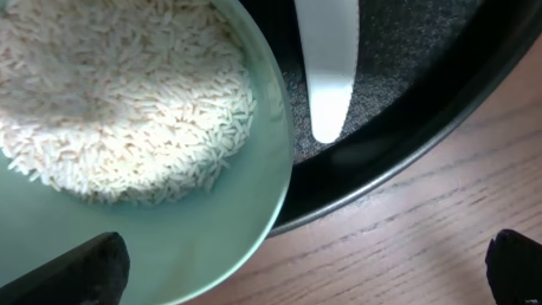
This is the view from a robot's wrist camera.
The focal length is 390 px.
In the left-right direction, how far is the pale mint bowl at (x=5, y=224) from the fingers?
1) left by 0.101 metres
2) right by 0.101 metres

1)

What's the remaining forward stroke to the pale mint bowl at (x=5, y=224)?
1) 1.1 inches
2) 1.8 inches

1)

